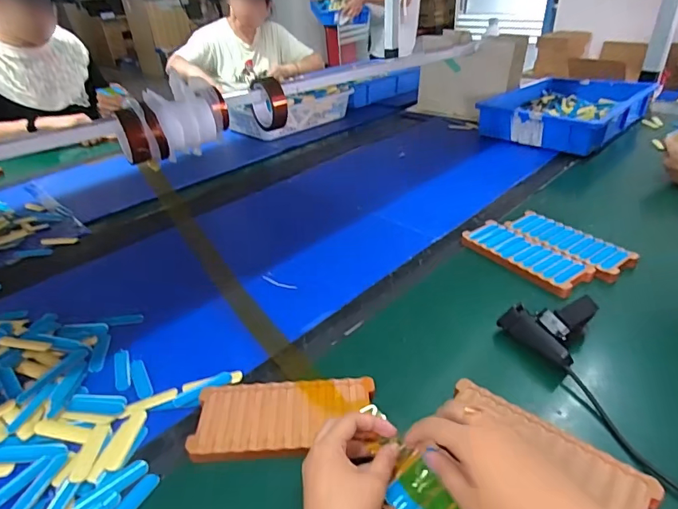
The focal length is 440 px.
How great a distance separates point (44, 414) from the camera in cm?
45.2

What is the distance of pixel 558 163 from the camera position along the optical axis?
0.95 meters

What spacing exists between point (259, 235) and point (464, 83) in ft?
2.48

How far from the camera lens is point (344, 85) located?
4.359ft

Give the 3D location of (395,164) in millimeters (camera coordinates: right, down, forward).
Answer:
(132, -208, 1015)

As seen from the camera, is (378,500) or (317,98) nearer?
(378,500)

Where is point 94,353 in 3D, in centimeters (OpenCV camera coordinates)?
(-29.4, 12.0, 52.8)

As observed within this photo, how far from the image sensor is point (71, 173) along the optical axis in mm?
1162

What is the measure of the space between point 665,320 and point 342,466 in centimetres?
53.6

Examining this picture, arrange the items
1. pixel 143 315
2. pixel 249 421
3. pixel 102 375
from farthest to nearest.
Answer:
pixel 143 315 → pixel 102 375 → pixel 249 421

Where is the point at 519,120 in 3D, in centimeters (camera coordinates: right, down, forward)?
(41.8, -31.0, 101.6)

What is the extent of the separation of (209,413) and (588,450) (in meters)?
0.35

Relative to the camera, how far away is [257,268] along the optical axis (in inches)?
32.63

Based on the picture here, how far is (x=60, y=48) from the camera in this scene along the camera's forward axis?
149.7 cm

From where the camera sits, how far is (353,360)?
1.641ft

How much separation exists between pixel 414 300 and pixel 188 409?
1.010 ft

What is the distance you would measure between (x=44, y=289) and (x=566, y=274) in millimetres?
720

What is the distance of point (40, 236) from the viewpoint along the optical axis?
2.629 ft

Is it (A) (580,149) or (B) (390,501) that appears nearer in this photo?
(B) (390,501)

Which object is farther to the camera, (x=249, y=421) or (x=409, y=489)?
(x=249, y=421)

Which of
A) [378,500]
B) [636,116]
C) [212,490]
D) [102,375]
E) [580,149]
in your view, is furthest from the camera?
[636,116]

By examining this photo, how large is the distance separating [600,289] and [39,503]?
2.264ft

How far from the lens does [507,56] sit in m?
1.13
